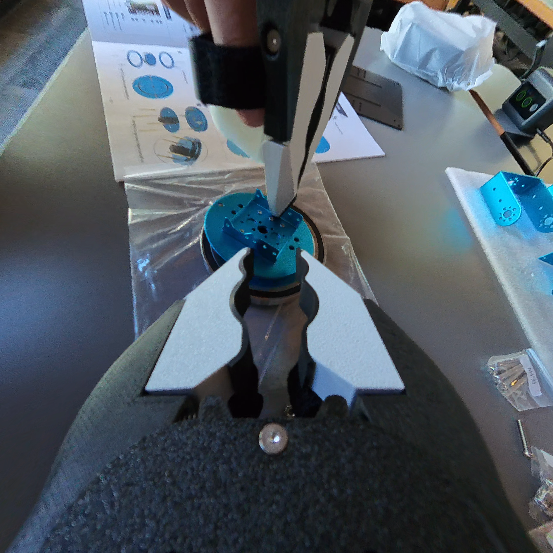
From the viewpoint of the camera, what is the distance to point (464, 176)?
289mm

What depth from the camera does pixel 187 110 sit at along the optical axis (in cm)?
24.8

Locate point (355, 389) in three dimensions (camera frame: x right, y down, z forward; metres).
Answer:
(0.021, 0.030, 0.063)

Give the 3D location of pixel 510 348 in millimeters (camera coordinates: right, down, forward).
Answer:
(196, 60, 195)

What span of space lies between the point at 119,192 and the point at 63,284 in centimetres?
8.3

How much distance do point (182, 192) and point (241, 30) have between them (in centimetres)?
12.9

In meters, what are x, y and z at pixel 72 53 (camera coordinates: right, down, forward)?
(-0.217, -0.237, 0.253)

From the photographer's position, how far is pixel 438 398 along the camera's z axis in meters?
0.060

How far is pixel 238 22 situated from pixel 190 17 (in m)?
0.050

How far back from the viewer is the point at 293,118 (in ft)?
0.358

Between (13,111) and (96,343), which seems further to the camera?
(13,111)

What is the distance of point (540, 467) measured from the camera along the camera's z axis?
154 millimetres

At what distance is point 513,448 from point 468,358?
0.059 m

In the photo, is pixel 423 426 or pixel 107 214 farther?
pixel 107 214

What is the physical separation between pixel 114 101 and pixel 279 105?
0.229 metres

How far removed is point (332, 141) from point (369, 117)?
0.290 feet

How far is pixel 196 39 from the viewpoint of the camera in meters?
0.098

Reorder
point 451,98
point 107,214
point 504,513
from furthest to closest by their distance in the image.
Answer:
point 451,98 → point 107,214 → point 504,513

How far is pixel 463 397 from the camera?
0.553 feet

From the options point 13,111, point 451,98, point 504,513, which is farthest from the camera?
point 13,111

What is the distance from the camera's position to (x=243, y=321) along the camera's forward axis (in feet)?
0.276

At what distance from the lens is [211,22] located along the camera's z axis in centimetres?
9.5

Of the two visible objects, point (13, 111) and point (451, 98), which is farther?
point (13, 111)
